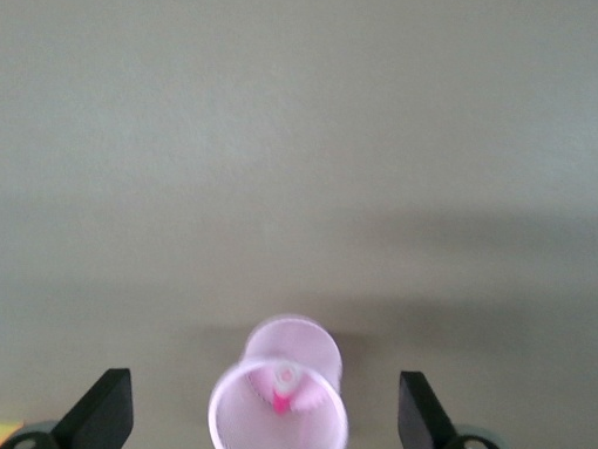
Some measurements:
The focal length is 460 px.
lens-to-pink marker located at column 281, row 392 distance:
38.1 centimeters
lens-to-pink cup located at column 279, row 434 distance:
34.6 centimeters
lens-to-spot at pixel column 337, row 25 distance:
35.8 centimeters
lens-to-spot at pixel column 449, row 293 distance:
37.2 centimeters
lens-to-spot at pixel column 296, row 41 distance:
36.2 centimeters
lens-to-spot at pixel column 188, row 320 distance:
39.6 centimeters
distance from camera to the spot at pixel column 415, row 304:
37.6 centimeters
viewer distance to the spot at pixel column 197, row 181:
38.2 centimeters
